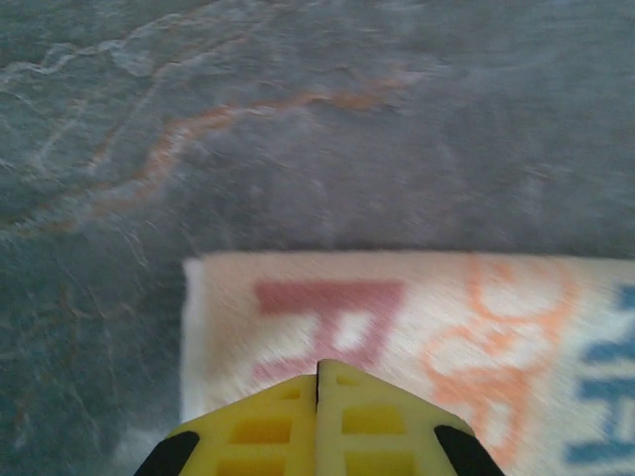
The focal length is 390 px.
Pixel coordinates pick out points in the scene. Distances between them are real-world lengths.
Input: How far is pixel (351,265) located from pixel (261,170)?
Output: approx. 4.0 centimeters
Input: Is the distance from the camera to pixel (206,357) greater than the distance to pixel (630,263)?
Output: no
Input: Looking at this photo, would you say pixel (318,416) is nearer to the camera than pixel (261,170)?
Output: yes
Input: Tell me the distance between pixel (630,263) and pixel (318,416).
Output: approx. 13.8 centimeters
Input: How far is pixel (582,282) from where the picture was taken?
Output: approx. 13.5 centimeters
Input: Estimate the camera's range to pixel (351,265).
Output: approx. 12.2 centimeters
